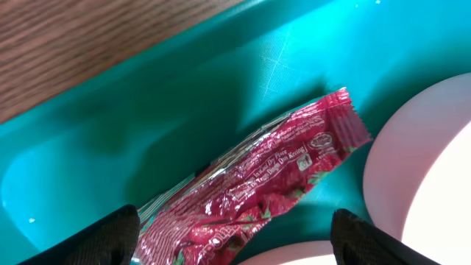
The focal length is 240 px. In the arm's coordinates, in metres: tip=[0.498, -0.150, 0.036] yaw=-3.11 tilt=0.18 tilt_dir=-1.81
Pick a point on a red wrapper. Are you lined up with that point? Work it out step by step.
Red wrapper: pixel (257, 183)
Going straight down, the gripper lands at: (232, 194)
Offset right in the picture ≈ 0.012 m
Offset up in the picture ≈ 0.005 m
Picture right, in the arm's axes = (cos(yaw), sin(yaw)) = (cos(-3.11), sin(-3.11)) = (-1.000, -0.032)
Picture up, in the arm's axes = (-sin(yaw), cos(yaw)) = (0.032, -1.000)
Move = offset right × picture right + offset up × picture up = 0.012 × (-1.000, -0.032) + 0.005 × (0.032, -1.000) = (-0.012, -0.005) m
Target = tip + move = (0.498, -0.150) + (-0.012, -0.005) = (0.486, -0.155) m
Length of the move = √((-0.012)² + (-0.005)²) = 0.013 m
Lined up (within 0.02 m)? 0.013 < 0.02, so yes
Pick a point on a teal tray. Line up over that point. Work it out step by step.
Teal tray: pixel (147, 110)
Going straight down, the gripper lands at: (232, 194)
Offset right in the picture ≈ -0.041 m
Offset up in the picture ≈ 0.036 m
Picture right, in the arm's axes = (cos(yaw), sin(yaw)) = (cos(-3.11), sin(-3.11)) = (-1.000, -0.032)
Picture up, in the arm's axes = (-sin(yaw), cos(yaw)) = (0.032, -1.000)
Move = offset right × picture right + offset up × picture up = -0.041 × (-1.000, -0.032) + 0.036 × (0.032, -1.000) = (0.042, -0.035) m
Target = tip + move = (0.498, -0.150) + (0.042, -0.035) = (0.540, -0.185) m
Length of the move = √(0.042² + (-0.035)²) = 0.055 m
Lined up already (within 0.02 m)? 0.055 ≥ 0.02, so no
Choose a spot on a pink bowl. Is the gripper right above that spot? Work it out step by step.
Pink bowl: pixel (412, 169)
Going straight down, the gripper lands at: (232, 194)
Offset right in the picture ≈ 0.065 m
Offset up in the picture ≈ 0.022 m
Picture right, in the arm's axes = (cos(yaw), sin(yaw)) = (cos(-3.11), sin(-3.11)) = (-1.000, -0.032)
Picture up, in the arm's axes = (-sin(yaw), cos(yaw)) = (0.032, -1.000)
Move = offset right × picture right + offset up × picture up = 0.065 × (-1.000, -0.032) + 0.022 × (0.032, -1.000) = (-0.064, -0.024) m
Target = tip + move = (0.498, -0.150) + (-0.064, -0.024) = (0.434, -0.174) m
Length of the move = √((-0.064)² + (-0.024)²) = 0.068 m
Lined up (within 0.02 m)? 0.068 ≥ 0.02, so no
